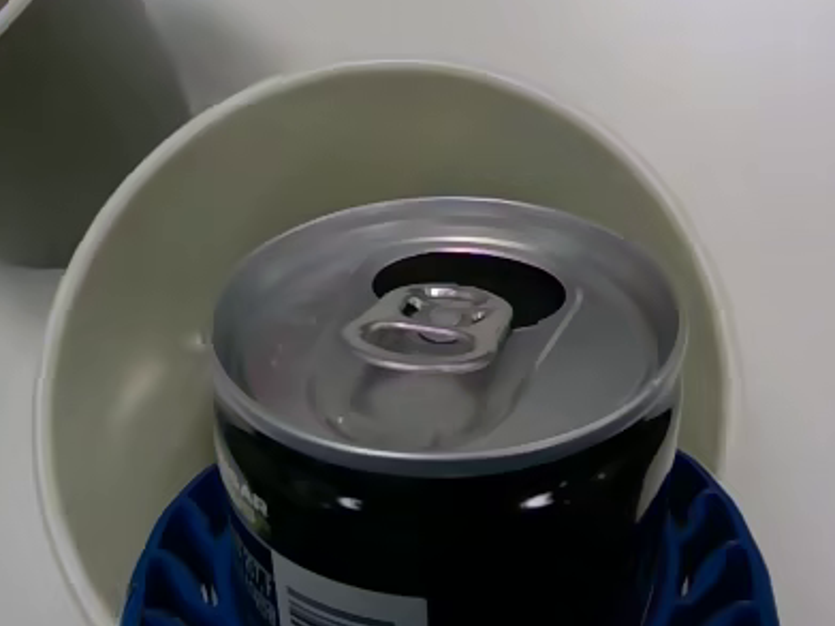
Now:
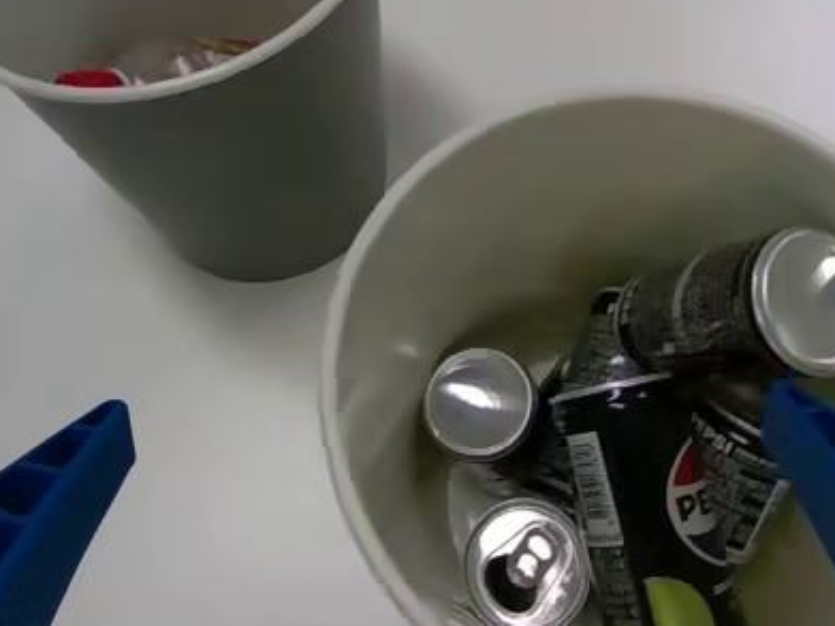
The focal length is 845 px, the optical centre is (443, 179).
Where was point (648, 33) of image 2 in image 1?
out of view
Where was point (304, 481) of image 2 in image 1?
hidden
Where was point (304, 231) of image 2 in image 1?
[95, 202]
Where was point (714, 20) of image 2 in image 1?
out of view
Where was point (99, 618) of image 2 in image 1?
out of view
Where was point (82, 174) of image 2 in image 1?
out of view
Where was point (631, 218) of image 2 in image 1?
[403, 169]
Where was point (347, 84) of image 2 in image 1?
[92, 54]
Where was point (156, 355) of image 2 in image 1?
out of view
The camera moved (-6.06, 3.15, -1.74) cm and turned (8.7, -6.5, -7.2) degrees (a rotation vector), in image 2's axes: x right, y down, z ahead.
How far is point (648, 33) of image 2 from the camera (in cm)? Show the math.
Same point in image 1: out of view, so can't triangulate
Estimated depth ≈ 60.8 cm
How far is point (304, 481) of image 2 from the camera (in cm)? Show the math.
Same point in image 1: hidden, so can't triangulate
Estimated depth ≈ 46.4 cm
